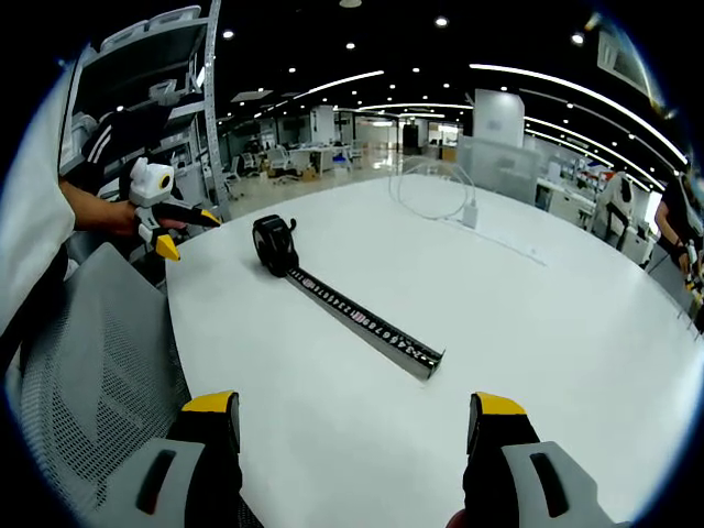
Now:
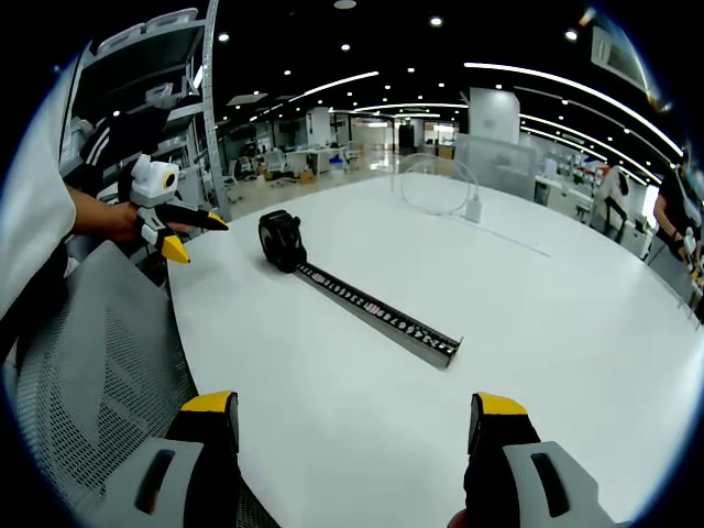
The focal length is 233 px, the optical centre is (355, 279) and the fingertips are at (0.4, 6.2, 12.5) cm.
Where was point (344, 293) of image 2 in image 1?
[333, 300]
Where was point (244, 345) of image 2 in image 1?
[235, 347]
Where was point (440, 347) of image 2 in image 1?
[422, 358]
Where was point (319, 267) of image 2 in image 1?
[310, 273]
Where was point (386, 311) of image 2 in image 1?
[372, 320]
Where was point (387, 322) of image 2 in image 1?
[372, 331]
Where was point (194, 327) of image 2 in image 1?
[189, 326]
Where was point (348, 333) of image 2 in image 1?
[335, 340]
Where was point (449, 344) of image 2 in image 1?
[431, 356]
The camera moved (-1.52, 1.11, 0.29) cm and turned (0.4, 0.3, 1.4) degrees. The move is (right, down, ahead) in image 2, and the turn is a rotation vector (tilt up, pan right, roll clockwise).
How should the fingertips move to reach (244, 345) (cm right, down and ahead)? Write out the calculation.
In image 1: (235, 347)
Lens distortion: too large to triangulate
Depth by eye ≈ 22.4 cm
Right of the camera ≈ -11.9 cm
Down from the camera ≈ 7.1 cm
From the fingertips = (right, down, depth) - fingertips = (-11.9, 7.1, 22.4) - (0.4, 6.2, 12.5) = (-12.3, 0.9, 9.9) cm
Between the fingers? no
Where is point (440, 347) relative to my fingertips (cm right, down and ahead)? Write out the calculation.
In image 1: (422, 358)
Lens distortion: too large to triangulate
Depth by eye ≈ 19.8 cm
Right of the camera ≈ 7.8 cm
Down from the camera ≈ 6.2 cm
From the fingertips = (right, down, depth) - fingertips = (7.8, 6.2, 19.8) - (0.4, 6.2, 12.5) = (7.4, 0.0, 7.3) cm
Between the fingers? no
